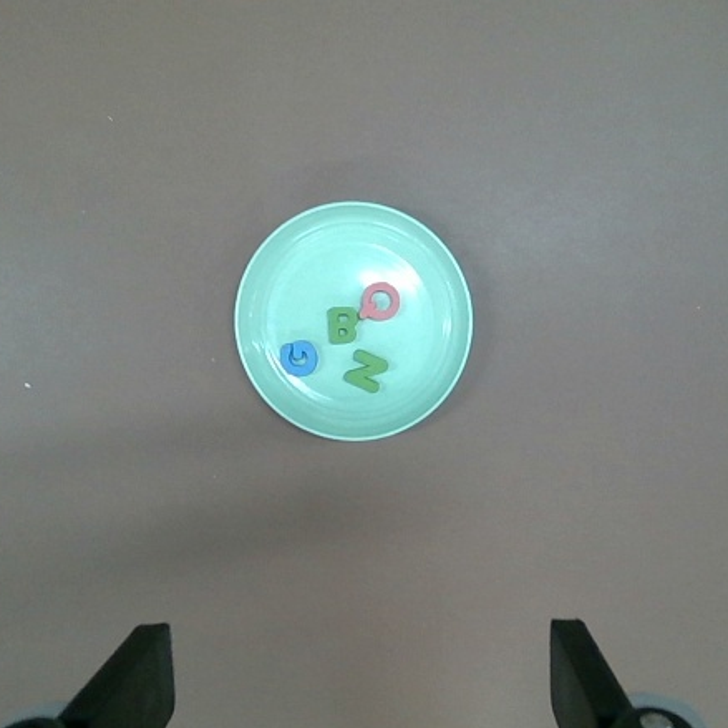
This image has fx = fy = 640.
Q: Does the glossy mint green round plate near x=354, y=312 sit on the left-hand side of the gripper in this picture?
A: Yes.
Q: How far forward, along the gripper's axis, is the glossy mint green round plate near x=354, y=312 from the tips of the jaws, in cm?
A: 39.9
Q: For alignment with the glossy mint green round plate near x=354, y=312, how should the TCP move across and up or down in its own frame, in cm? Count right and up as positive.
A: (-2.8, 8.8)
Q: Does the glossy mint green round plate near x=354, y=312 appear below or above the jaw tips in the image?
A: Above.
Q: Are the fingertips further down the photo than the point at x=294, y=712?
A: No.
